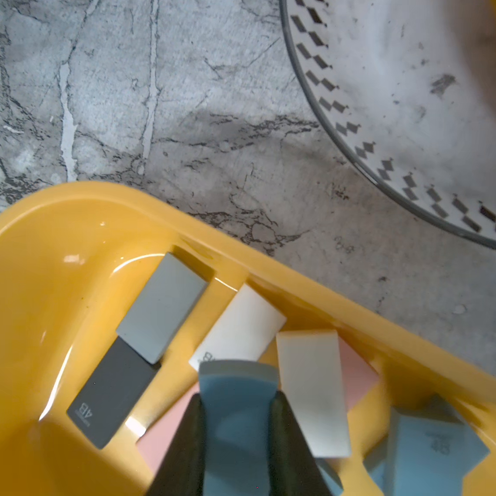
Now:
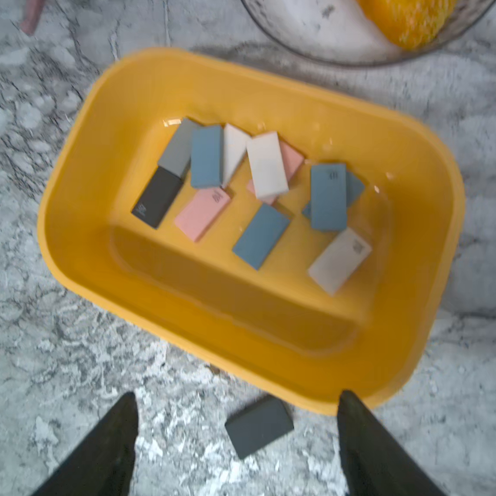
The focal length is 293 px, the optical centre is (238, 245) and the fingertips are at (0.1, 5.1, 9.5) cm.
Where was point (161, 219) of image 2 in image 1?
[113, 434]
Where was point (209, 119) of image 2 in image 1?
[214, 264]
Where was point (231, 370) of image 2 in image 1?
out of view
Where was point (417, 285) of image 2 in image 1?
out of view
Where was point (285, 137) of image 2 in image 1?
[351, 334]
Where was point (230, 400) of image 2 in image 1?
out of view
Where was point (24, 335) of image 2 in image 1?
out of view
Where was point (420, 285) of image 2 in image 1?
out of view
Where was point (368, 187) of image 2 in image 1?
[491, 452]
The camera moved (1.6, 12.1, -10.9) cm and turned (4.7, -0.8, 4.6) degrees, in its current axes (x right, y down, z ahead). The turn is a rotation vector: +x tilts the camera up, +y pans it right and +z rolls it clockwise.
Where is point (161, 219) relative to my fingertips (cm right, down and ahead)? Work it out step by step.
In image 1: (113, 434)
Lens distortion: small
With the camera's turn undone = (113, 434) rotated by (-4.7, 0.8, -4.6) degrees = (128, 479)
Parallax in y = 479 - 219 = 260 px
Pixels from centre = 479 - 245 = 234 px
Depth = (focal length * move down - pixels from centre * move ahead) / parallax = (293 * 12.1 - 234 * (-10.9)) / 260 = (3545.3 - (-2550.6)) / 260 = 6095.9 / 260 = 23.4 cm
Right of the camera = (x - centre x) * depth / focal length = (161 - 238) * 23.4 / 293 = -6.1 cm
Down from the camera = (y - centre y) * depth / focal length = (219 - 245) * 23.4 / 293 = -2.1 cm
Offset = (right, down, depth) - fingertips = (-6.1, -2.1, 23.4) - (0.1, 5.1, 9.5) = (-6.2, -7.2, 13.9) cm
Is that point where the fingertips would close? no
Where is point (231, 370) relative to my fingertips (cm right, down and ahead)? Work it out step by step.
In image 1: out of view, so can't triangulate
Depth by eye: about 16.2 cm
Right of the camera: about -0.4 cm
Down from the camera: about 6.5 cm
Offset = (right, down, depth) - fingertips = (-0.4, 6.5, 16.2) - (0.1, 5.1, 9.5) = (-0.5, 1.4, 6.7) cm
Is that point where the fingertips would close? no
